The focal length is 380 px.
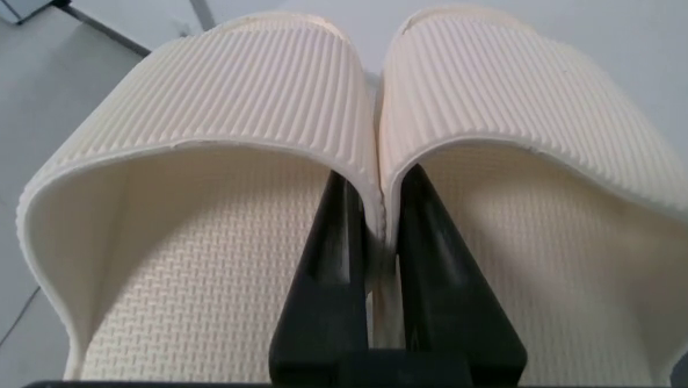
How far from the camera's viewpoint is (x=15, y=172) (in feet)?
4.308

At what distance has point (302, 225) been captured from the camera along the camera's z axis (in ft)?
0.451

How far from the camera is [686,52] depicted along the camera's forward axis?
0.286m

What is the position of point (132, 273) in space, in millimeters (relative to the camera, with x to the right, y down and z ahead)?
(-72, 27, 131)

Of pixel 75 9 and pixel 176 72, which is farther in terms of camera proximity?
pixel 75 9

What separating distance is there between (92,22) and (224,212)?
192.9 cm

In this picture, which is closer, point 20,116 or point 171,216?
point 171,216

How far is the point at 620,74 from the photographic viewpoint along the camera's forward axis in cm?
28.1

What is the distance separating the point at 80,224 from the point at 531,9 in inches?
14.19

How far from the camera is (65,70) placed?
1.524 m

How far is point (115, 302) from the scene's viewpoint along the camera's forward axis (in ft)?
0.413

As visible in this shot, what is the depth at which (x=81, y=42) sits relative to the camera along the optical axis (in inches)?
62.70

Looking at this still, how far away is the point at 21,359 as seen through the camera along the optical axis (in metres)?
1.042

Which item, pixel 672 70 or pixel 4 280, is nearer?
pixel 672 70

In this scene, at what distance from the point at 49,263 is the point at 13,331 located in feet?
4.359

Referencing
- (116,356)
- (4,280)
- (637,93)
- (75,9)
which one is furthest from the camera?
(75,9)

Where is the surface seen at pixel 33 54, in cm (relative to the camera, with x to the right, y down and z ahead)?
(-125.8, -56.7, 153.7)

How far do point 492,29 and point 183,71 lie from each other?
11.4 cm

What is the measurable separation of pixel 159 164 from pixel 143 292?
0.046 meters

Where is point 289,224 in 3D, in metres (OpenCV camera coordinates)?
(-0.020, 0.011, 0.138)

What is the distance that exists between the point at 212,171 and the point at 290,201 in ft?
0.107

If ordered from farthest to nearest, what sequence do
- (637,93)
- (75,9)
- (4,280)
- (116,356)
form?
(75,9) > (4,280) > (637,93) > (116,356)

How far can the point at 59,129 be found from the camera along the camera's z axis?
140.4 cm
